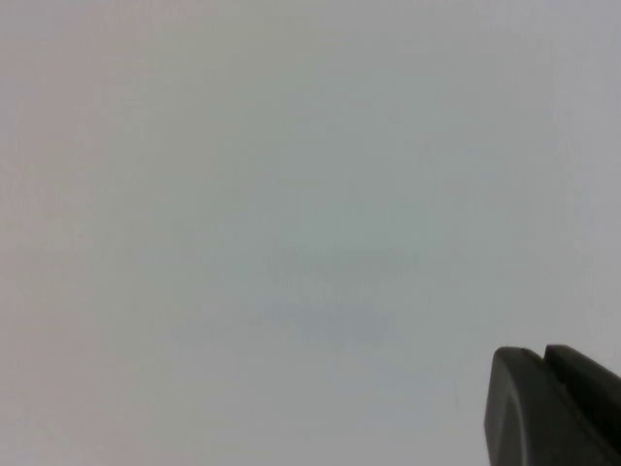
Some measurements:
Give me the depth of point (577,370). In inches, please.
around 3.9 in
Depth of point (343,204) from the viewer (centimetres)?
around 30.4 cm
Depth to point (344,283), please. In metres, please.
around 0.310 m
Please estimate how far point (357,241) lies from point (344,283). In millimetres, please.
around 24 mm
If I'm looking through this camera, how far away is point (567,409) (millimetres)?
around 86 mm
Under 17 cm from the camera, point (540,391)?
yes
